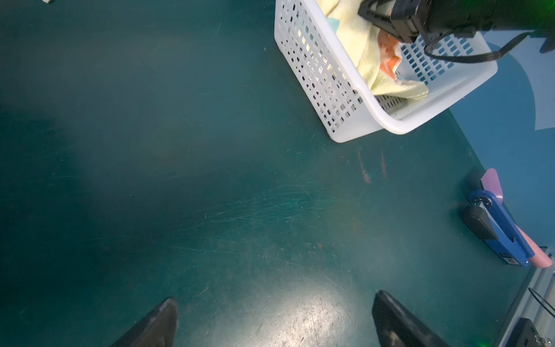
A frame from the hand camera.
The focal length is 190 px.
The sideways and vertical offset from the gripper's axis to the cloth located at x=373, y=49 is 15.3 cm to the right and 12.9 cm up.
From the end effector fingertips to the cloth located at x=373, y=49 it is 34.7 cm.
